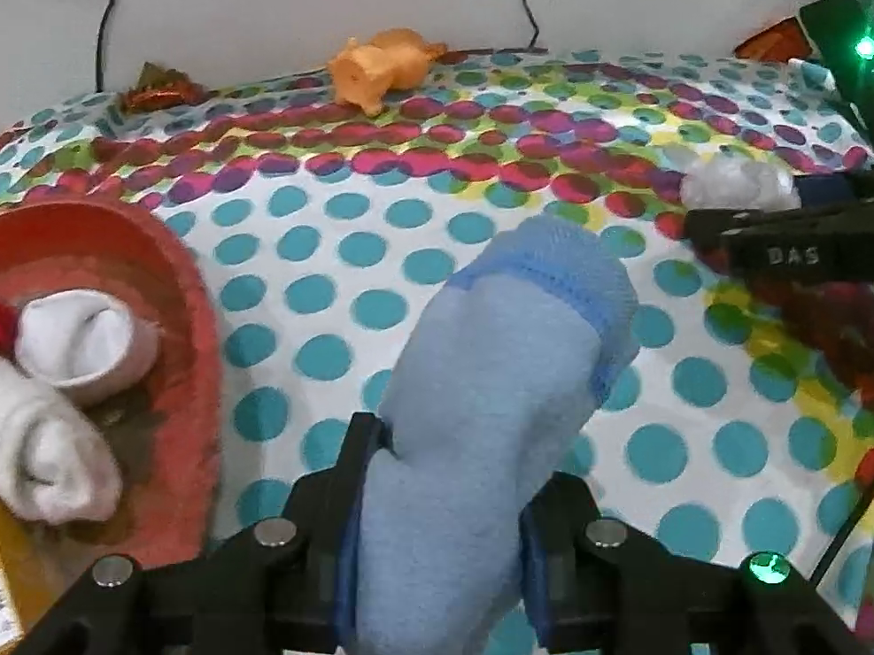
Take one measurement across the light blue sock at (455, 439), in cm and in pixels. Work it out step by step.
Actual size ~ 3.3 cm
Endpoints: (381, 404), (545, 482)
Size in the image = sqrt((545 - 381)**2 + (482 - 404)**2) = 182 px
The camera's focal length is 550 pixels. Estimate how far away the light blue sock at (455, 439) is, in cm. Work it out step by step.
Depth = focal length * actual size / size in the image = 550 * 3.3 / 182 = 10.0 cm
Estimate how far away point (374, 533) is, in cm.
8.1
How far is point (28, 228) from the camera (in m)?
0.258
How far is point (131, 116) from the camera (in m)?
0.400
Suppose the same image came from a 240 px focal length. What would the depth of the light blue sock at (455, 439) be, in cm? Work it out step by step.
Depth = focal length * actual size / size in the image = 240 * 3.3 / 182 = 4.4 cm
